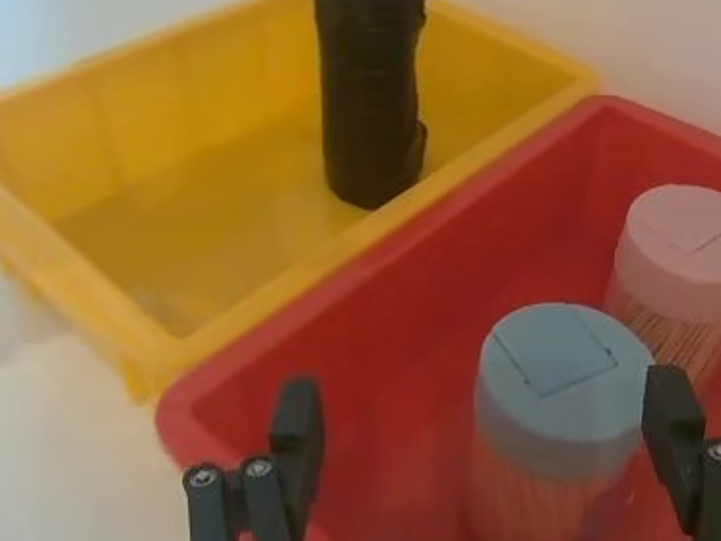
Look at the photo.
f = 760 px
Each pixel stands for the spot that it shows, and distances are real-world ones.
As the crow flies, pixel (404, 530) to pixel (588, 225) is 0.174 m.
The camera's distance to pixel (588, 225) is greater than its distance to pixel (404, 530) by 0.095 m.
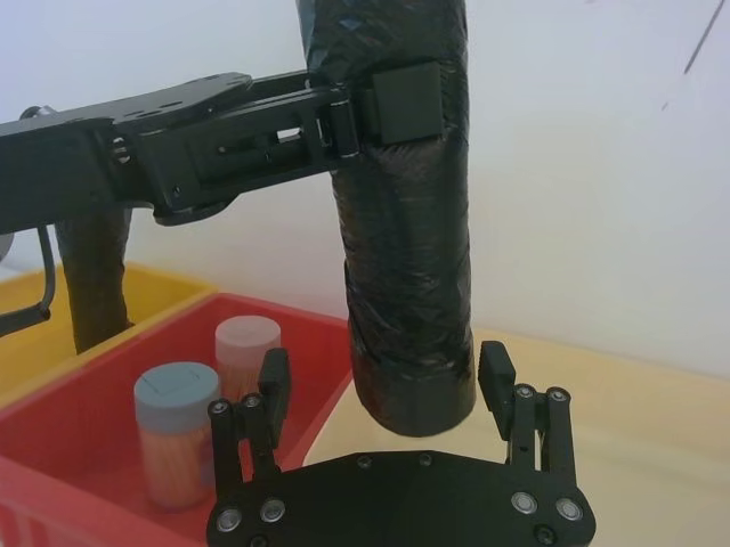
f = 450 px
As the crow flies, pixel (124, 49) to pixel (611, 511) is 0.576 m.
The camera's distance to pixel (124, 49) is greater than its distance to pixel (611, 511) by 0.114 m.
